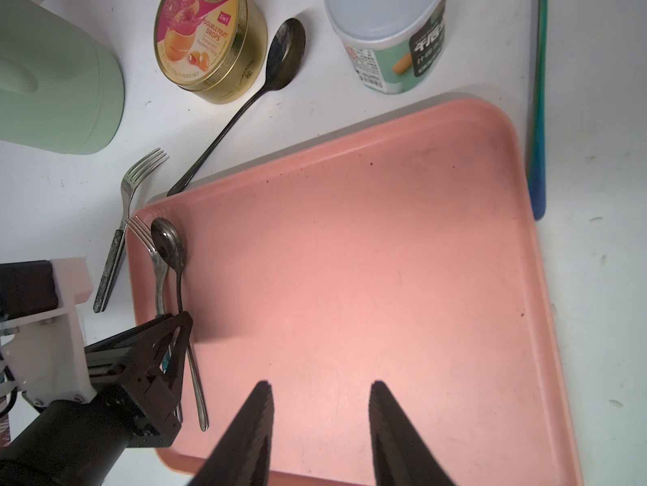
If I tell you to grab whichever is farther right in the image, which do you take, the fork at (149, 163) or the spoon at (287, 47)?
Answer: The spoon.
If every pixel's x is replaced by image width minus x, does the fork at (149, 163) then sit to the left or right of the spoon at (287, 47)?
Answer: Right.
